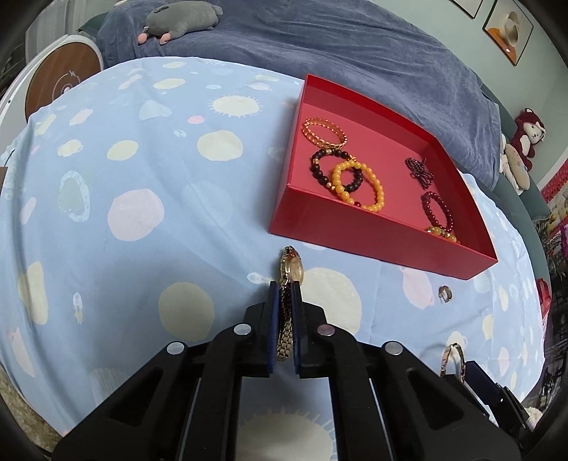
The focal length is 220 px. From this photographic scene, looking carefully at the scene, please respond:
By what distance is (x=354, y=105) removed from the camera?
0.28 meters

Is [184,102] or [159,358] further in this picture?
[184,102]

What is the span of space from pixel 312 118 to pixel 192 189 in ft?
0.58

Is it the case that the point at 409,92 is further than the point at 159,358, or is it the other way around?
the point at 409,92

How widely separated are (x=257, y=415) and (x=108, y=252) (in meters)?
0.14

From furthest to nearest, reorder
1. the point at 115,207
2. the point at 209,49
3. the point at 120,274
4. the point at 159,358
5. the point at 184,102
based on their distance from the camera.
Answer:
the point at 209,49 > the point at 184,102 > the point at 115,207 > the point at 120,274 > the point at 159,358

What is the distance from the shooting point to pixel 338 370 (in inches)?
2.24

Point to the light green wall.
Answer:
(546, 92)

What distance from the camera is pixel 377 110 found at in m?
0.27

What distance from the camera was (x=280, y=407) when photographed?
93 millimetres

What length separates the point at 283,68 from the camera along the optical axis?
0.65 meters

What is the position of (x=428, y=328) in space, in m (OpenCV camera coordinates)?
(0.123, 0.084, 0.143)

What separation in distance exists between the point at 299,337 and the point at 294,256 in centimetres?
7.0

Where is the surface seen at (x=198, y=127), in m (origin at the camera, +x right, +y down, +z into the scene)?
(-0.090, -0.108, 0.199)

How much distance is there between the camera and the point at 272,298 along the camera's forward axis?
0.10 metres

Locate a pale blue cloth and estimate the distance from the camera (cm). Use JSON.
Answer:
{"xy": [142, 198], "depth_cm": 13.9}

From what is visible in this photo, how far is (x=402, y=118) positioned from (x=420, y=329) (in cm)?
29.9

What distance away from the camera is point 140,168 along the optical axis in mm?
152

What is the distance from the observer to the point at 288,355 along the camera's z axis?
0.11 meters
